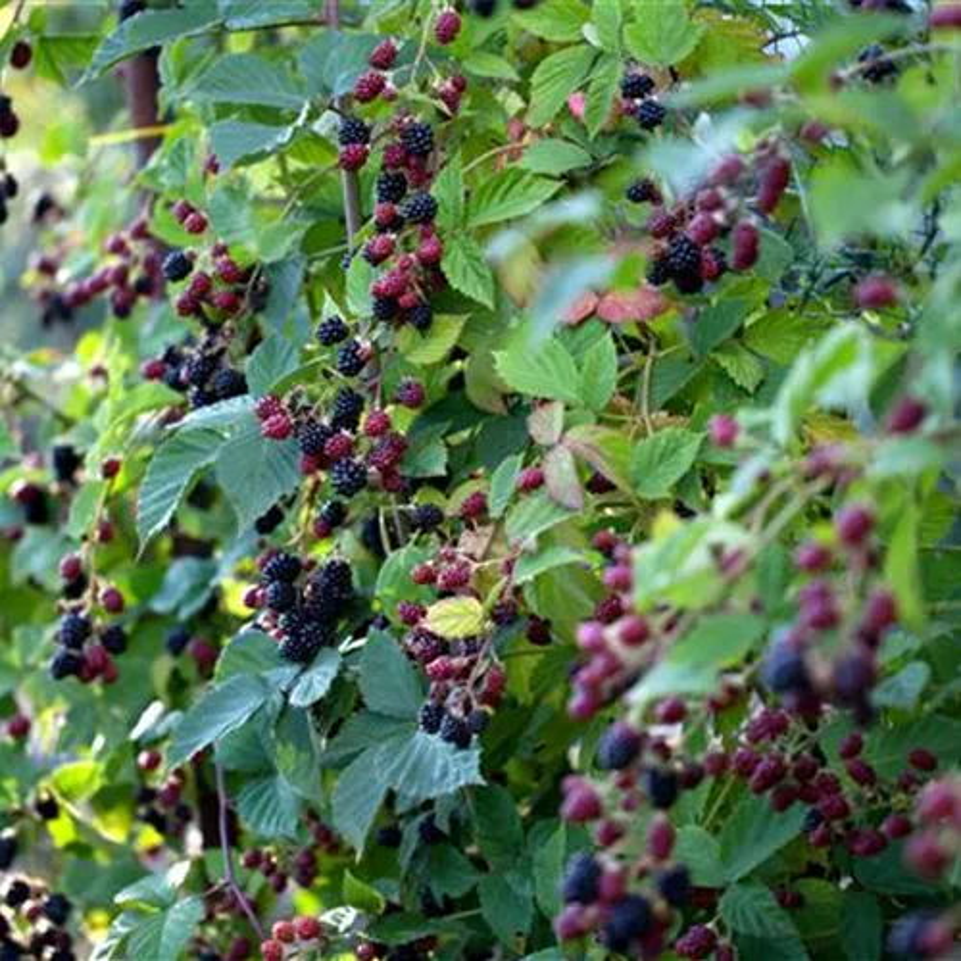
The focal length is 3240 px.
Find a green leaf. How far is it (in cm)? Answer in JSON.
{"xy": [700, 656], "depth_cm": 124.4}
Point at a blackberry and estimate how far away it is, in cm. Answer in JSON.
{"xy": [627, 923], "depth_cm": 130.3}
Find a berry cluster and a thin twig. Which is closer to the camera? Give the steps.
Berry cluster: at (302, 602), depth ≈ 170.9 cm
Thin twig: at (229, 856), depth ≈ 188.7 cm
Comparison: 170.9 < 188.7
Answer: berry cluster
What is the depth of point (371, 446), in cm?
167.9
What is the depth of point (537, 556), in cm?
156.3
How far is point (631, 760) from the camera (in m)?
1.310
